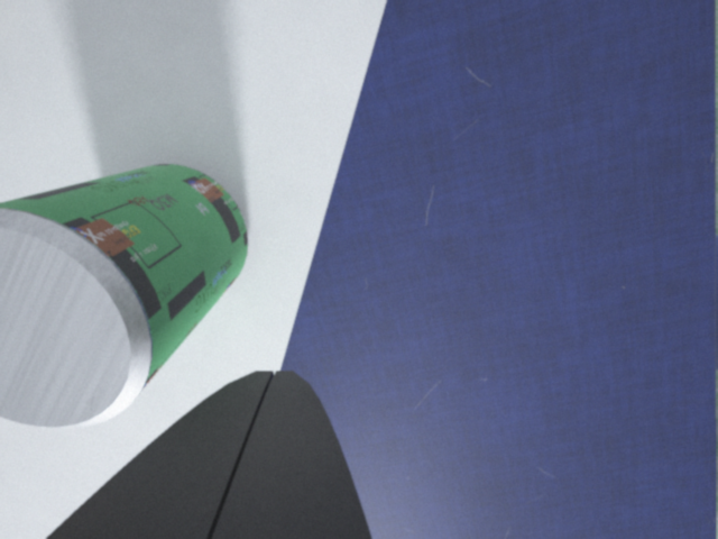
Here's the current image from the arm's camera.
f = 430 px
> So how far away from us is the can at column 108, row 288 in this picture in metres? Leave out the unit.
0.120
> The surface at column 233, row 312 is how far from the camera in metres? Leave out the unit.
0.244
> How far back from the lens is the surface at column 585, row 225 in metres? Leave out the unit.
0.217
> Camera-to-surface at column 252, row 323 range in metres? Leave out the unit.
0.246
